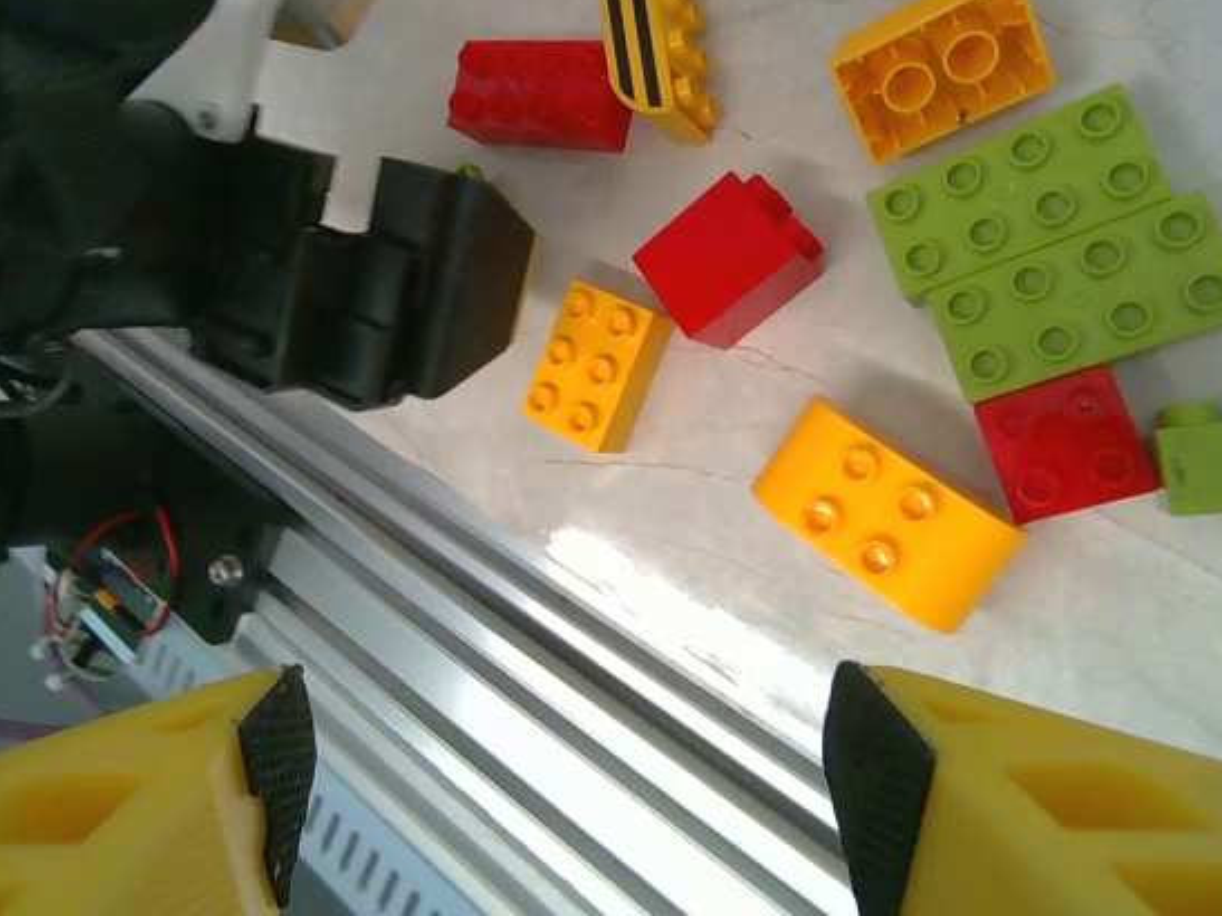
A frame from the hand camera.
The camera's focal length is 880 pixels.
Which side, left or right, should the arm veer to avoid clipping the orange lego at (863,503)?
Options: right | left
left

If I flick the orange lego at (863,503) sideways toward whichever left-or-right border of the image is closest, does it go left or right?
Options: left | right
right

